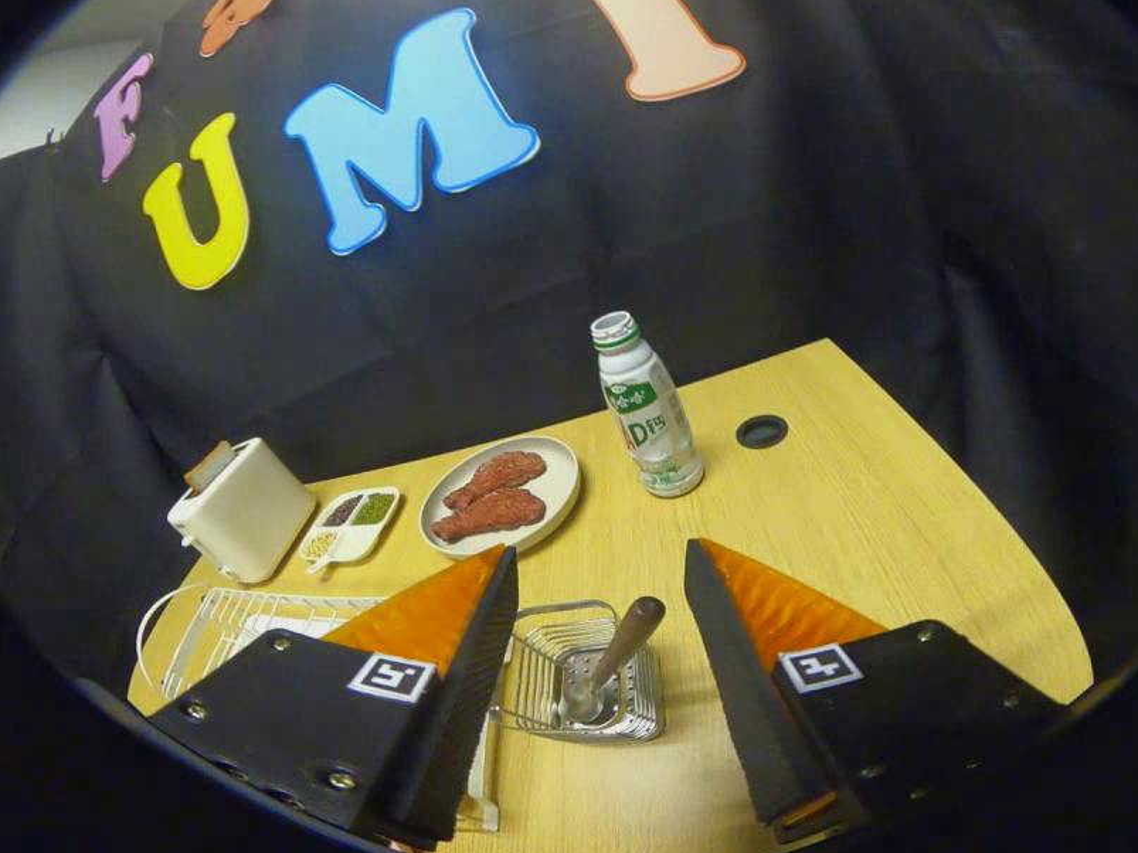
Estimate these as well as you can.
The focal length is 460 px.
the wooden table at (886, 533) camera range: 11 inches
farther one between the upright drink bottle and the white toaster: The white toaster
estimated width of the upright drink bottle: 2 inches
